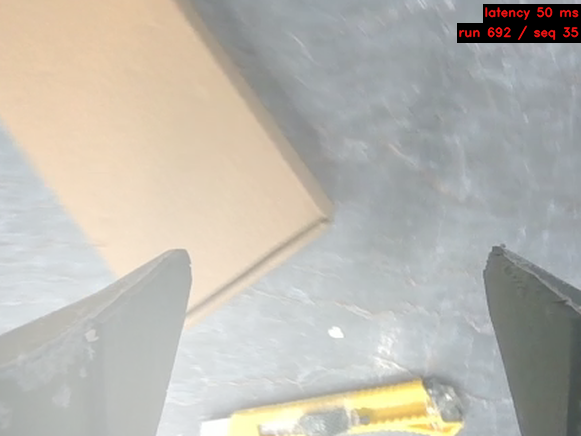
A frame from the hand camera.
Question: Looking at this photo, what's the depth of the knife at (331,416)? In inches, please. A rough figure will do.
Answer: 11 inches

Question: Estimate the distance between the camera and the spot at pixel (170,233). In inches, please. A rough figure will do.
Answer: 9 inches

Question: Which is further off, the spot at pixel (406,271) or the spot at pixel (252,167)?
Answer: the spot at pixel (406,271)

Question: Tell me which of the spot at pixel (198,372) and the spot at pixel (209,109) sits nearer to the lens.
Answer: the spot at pixel (209,109)

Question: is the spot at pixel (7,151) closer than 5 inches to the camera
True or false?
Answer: false

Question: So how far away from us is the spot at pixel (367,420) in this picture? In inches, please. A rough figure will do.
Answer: 11 inches

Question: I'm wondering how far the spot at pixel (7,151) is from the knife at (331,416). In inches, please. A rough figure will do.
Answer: 9 inches

